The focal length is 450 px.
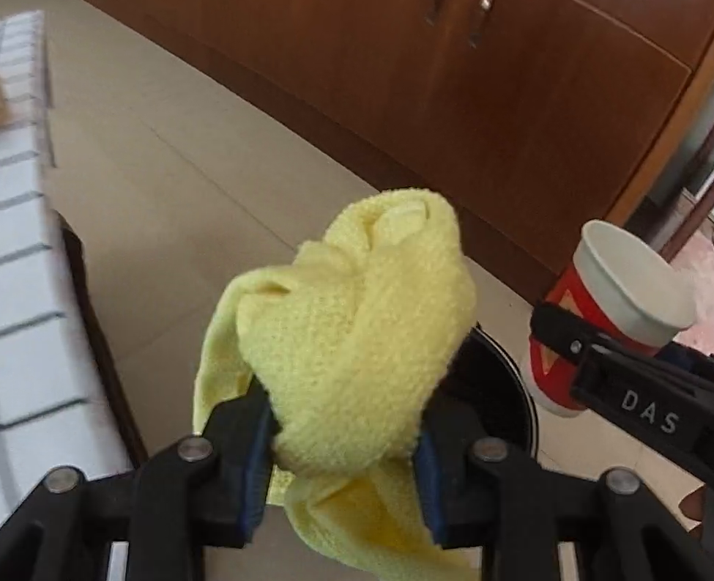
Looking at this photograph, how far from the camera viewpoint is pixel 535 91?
25.10 inches

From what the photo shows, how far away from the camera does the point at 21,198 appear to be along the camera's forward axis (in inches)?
6.88

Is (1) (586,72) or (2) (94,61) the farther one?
(2) (94,61)

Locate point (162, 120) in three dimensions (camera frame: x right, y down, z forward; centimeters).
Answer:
(-48.4, -41.7, 98.3)

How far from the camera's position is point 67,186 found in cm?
77.7

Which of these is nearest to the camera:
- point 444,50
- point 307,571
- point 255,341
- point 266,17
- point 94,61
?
point 255,341

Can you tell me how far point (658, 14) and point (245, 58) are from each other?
3.113ft

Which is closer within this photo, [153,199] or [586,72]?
[586,72]

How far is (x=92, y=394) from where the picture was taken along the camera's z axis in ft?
0.442

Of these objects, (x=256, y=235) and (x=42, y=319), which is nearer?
(x=42, y=319)

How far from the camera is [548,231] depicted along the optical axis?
2.502 feet

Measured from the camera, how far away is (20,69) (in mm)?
245

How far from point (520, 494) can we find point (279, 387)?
0.170 ft

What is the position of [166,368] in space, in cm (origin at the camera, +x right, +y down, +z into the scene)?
(-27.9, 12.0, 61.5)

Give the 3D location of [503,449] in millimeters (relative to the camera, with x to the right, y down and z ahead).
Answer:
(28, 31, 79)

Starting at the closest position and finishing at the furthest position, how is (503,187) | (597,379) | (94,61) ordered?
(597,379), (503,187), (94,61)

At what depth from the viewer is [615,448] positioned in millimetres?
703

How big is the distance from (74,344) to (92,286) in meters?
0.618

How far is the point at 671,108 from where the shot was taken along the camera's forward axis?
1.661ft

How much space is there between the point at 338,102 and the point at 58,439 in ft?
3.001

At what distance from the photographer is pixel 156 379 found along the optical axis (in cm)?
60.0

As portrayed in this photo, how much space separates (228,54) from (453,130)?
2.217ft

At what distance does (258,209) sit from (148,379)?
417 mm
